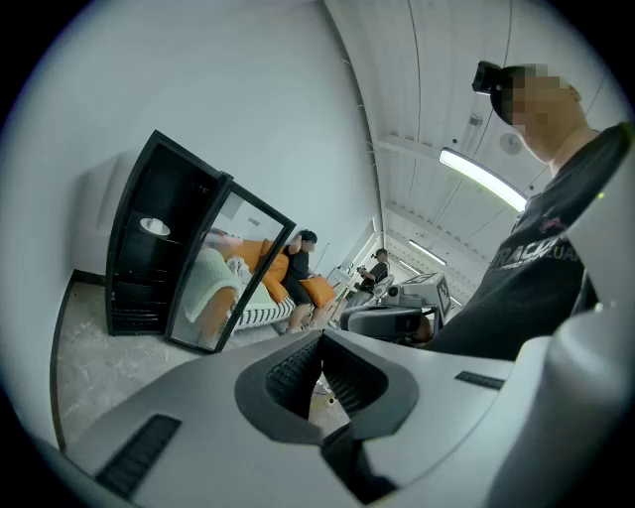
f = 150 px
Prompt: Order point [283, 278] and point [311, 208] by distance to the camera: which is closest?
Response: point [283, 278]

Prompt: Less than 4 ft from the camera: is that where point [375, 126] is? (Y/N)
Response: N

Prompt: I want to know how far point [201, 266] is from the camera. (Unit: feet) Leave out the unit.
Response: 2.1

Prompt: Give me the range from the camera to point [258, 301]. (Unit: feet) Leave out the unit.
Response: 3.4

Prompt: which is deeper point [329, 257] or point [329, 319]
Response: point [329, 257]

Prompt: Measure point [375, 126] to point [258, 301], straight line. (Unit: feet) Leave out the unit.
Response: 8.3

